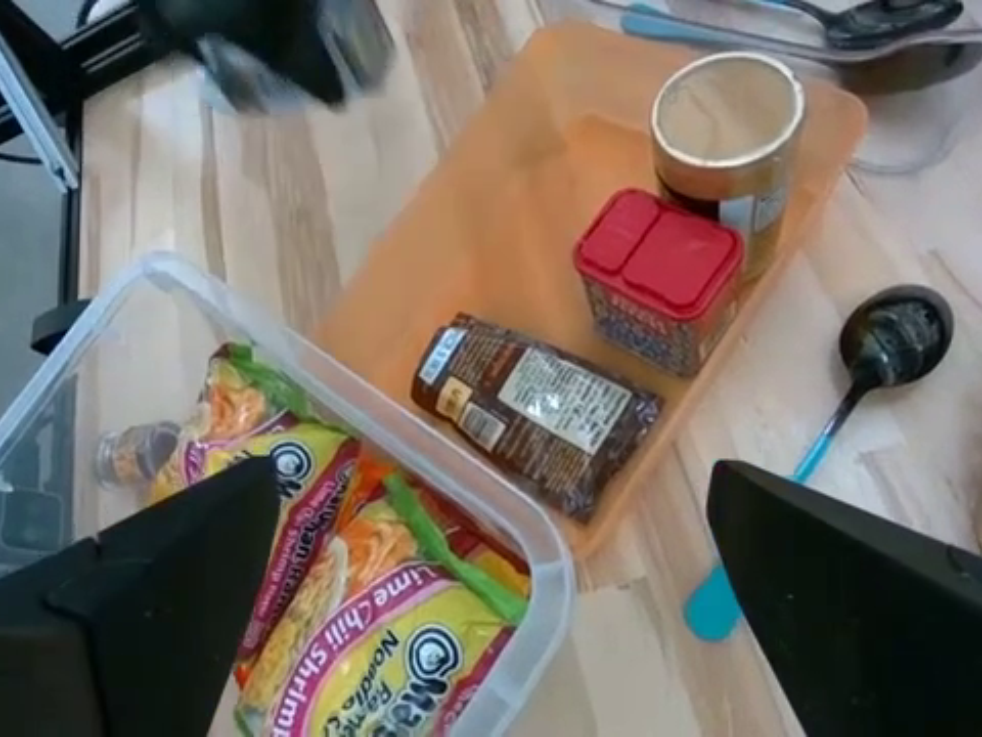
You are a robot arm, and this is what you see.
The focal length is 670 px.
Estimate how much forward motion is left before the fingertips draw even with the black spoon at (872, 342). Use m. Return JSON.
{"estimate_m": 0.202}

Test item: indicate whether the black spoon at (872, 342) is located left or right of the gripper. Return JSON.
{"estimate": "right"}

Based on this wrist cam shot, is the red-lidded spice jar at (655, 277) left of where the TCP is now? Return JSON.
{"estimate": false}

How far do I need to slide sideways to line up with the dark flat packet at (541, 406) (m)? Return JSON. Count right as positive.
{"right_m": 0.048}

